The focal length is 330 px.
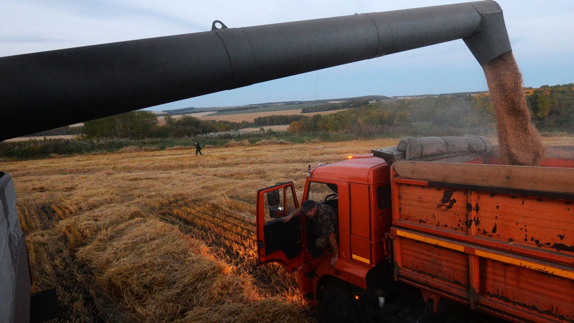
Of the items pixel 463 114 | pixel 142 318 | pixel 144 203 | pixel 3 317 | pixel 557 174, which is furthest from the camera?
pixel 463 114

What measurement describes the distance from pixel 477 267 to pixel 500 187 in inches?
26.0

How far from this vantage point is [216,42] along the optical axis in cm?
171

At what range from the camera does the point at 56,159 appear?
24.7 m

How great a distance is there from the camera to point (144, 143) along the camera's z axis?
107 feet

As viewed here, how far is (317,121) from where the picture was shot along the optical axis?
128 feet

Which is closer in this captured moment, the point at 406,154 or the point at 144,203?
the point at 406,154

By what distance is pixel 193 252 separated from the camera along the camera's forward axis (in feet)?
19.2

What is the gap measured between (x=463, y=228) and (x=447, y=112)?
94.1 ft

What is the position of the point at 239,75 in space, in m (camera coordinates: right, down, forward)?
(-0.26, -0.47, 1.81)

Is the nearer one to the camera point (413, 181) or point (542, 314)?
point (542, 314)

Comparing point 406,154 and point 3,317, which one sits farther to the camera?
point 406,154

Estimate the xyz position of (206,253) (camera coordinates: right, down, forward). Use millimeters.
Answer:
(-1417, 1623, 5867)

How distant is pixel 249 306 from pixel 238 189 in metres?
6.89

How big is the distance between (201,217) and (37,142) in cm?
2961

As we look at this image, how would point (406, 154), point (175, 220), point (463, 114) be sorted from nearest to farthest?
point (406, 154) → point (175, 220) → point (463, 114)

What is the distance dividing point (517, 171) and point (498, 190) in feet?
0.61

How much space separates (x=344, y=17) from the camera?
2.13m

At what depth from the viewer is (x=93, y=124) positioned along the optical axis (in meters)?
42.2

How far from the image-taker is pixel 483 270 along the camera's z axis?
8.31 ft

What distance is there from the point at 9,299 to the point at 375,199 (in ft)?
9.30

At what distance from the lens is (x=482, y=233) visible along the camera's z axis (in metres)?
2.50

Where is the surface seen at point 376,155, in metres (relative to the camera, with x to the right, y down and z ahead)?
(0.98, -0.06, 3.62)
